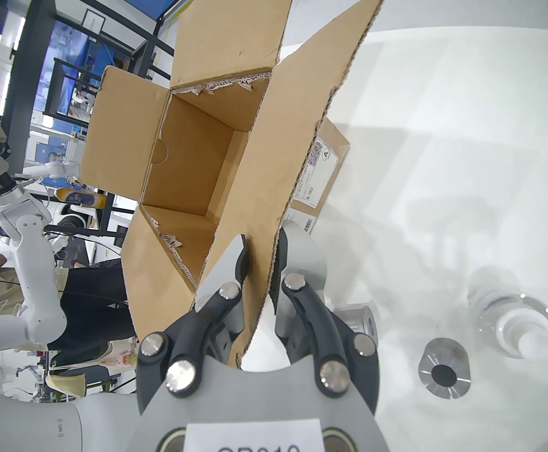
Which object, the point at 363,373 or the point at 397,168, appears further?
the point at 397,168

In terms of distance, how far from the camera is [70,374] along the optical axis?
41.94 inches

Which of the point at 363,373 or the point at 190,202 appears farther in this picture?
the point at 190,202

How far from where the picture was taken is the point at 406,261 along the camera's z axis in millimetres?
230

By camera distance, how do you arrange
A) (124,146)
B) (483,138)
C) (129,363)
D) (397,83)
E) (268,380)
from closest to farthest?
(268,380) < (483,138) < (397,83) < (124,146) < (129,363)

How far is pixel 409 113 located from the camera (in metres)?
0.243

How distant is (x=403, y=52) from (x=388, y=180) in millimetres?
179

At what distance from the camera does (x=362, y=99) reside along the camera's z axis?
287 millimetres

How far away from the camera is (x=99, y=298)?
862mm

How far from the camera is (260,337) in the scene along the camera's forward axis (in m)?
0.357

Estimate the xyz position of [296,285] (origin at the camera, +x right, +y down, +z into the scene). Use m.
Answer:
(0.011, 0.024, 0.082)

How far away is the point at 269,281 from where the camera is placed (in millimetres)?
109

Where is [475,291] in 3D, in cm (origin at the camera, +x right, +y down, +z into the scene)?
(19.8, 6.2, 18.6)

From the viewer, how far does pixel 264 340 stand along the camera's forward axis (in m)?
0.351

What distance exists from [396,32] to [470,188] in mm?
244

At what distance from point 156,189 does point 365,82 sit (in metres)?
0.449

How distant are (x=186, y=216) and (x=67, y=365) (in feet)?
3.876
